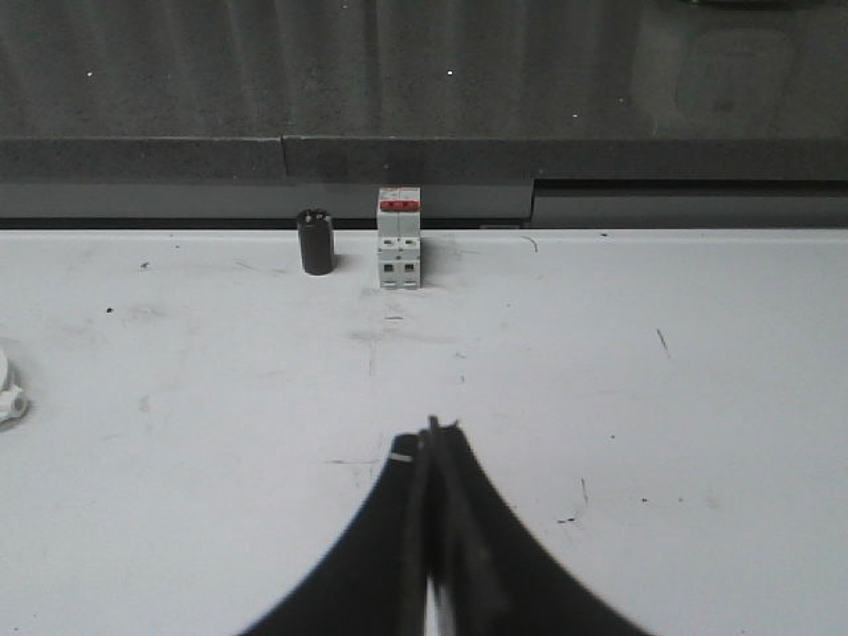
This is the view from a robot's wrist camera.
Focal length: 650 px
depth at the breaker at (399,204) - 21 inches.
the breaker at (399,204) length - 3 inches.
estimated 3D distance, the dark cylinder at (313,221) to the breaker at (399,204) - 3 inches.
depth reading for the dark cylinder at (313,221) - 21 inches.
